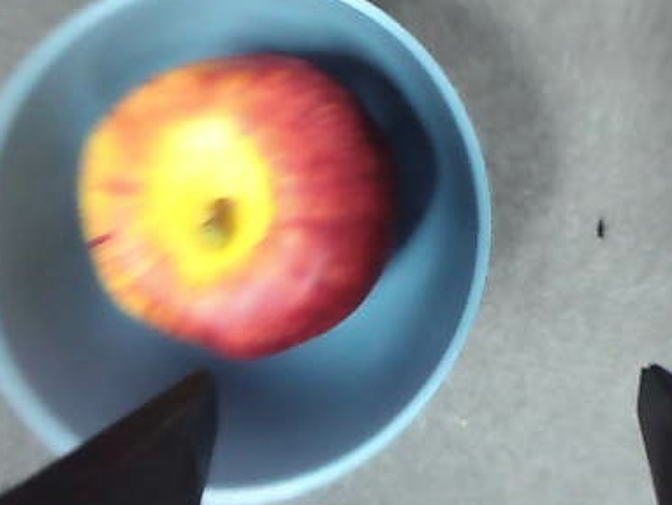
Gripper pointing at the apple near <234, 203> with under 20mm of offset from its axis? No.
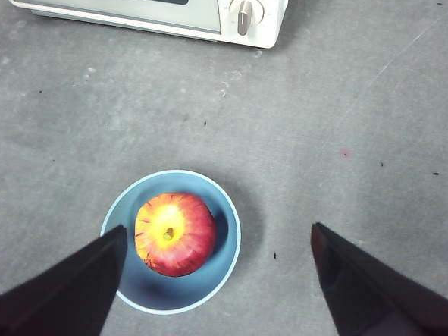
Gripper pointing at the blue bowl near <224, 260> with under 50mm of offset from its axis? No.
